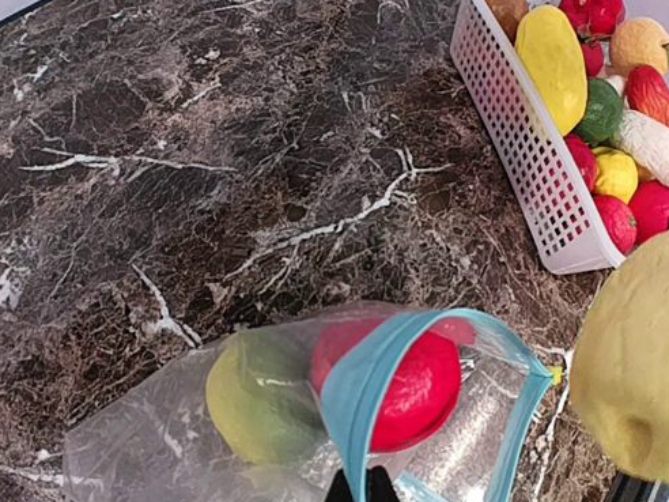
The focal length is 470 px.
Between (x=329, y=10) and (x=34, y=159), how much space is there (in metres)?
0.331

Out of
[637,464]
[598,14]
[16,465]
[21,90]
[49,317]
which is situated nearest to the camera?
[637,464]

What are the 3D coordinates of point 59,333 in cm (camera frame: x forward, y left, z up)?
(26.4, 17.9, -5.4)

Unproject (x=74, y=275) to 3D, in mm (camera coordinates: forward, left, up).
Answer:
(281, 175, -17)

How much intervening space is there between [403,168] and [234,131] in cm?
14.6

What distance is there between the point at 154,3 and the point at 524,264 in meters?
0.432

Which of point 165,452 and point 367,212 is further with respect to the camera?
point 367,212

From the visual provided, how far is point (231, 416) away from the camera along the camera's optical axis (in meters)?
0.241

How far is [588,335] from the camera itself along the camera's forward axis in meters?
0.107

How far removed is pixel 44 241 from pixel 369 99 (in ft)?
0.989

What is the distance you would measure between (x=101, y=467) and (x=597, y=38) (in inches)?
22.42

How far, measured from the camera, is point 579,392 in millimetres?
107

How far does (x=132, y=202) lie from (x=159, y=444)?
168 millimetres

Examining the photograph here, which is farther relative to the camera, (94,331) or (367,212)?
(367,212)

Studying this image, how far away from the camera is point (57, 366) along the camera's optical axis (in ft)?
0.841

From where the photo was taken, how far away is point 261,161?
35.7 cm

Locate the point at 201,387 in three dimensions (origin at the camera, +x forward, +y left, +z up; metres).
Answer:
(0.259, 0.078, -0.080)

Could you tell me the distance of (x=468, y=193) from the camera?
0.407 meters

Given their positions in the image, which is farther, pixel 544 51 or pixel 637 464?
pixel 544 51

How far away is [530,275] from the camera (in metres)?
0.393

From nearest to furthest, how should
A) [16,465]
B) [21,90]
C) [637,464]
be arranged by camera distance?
1. [637,464]
2. [16,465]
3. [21,90]

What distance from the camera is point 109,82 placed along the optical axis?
1.132ft

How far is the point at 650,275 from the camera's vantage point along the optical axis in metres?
0.096
